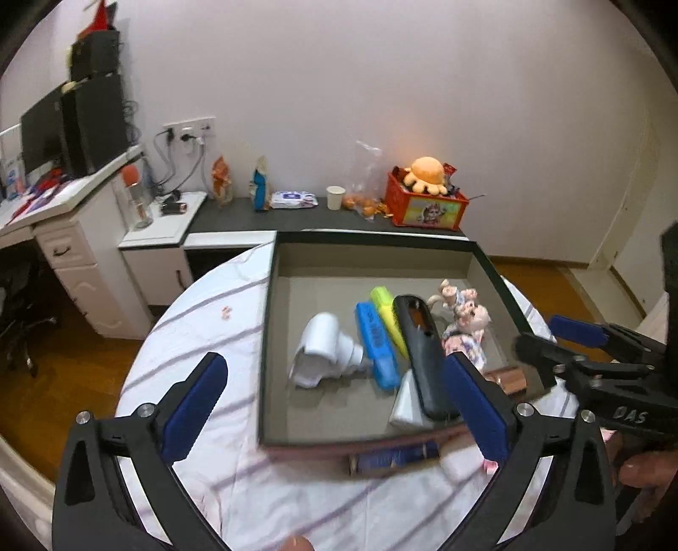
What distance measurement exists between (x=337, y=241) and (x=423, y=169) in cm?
81.8

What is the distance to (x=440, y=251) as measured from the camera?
0.338m

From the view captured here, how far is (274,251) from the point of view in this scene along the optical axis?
27.4 cm

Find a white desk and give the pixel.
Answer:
[64,199]

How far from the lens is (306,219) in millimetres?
1003

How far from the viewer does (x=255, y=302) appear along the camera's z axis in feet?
0.953

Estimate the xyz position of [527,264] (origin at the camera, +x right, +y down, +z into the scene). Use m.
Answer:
(1.564, -0.117, 1.671)

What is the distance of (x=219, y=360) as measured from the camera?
3.95 inches

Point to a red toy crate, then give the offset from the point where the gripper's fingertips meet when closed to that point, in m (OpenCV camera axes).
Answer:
(426, 204), offset (0.378, -0.337, 0.849)

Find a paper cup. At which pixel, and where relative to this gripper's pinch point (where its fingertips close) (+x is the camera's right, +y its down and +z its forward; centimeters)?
[336, 197], offset (1.4, -37.0, 91.7)

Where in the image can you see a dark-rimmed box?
(272, 298)

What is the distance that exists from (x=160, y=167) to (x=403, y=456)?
1.291m

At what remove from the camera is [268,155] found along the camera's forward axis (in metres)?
0.993

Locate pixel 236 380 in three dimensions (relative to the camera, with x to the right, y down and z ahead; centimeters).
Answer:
(-9.0, 9.5, 22.0)

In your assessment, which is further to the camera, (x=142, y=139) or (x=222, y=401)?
(x=142, y=139)

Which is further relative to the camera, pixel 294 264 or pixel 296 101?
pixel 296 101

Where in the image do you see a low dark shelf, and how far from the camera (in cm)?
(297, 216), 101.3 cm

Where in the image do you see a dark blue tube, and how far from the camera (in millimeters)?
(396, 456), 174 millimeters

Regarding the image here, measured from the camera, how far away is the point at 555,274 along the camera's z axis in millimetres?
1676

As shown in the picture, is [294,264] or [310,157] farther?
[310,157]

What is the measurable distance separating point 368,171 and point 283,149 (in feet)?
1.193

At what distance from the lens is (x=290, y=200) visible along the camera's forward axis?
104.9 centimetres

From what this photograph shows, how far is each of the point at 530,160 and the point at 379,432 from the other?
1614 millimetres
